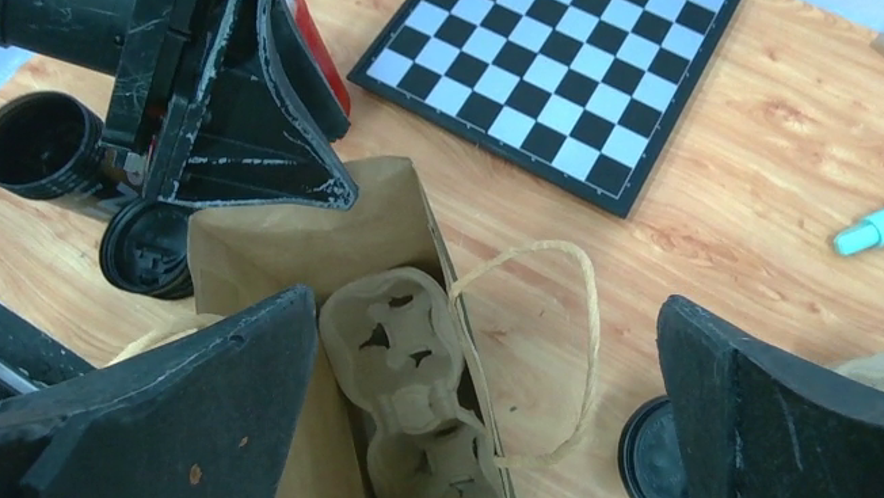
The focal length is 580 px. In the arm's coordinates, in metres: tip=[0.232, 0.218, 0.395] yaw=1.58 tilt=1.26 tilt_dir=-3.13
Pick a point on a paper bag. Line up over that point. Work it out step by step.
Paper bag: at (263, 249)
Spot straight below the gripper: (503, 413)
Offset right in the picture ≈ -0.130 m
Offset up in the picture ≈ 0.070 m
Picture right, in the arm's axes = (cos(yaw), sin(yaw)) = (cos(1.58), sin(1.58)) = (-0.009, 1.000)
Picture up, in the arm's axes = (-sin(yaw), cos(yaw)) = (-1.000, -0.009)
Move = offset right × picture right + offset up × picture up = -0.130 × (-0.009, 1.000) + 0.070 × (-1.000, -0.009) = (-0.069, -0.131) m
New position = tip + move = (0.232, 0.218) + (-0.069, -0.131) = (0.163, 0.087) m
Length of the move = √((-0.069)² + (-0.131)²) = 0.148 m
Already lined up (within 0.02 m)? 0.148 ≥ 0.02, so no
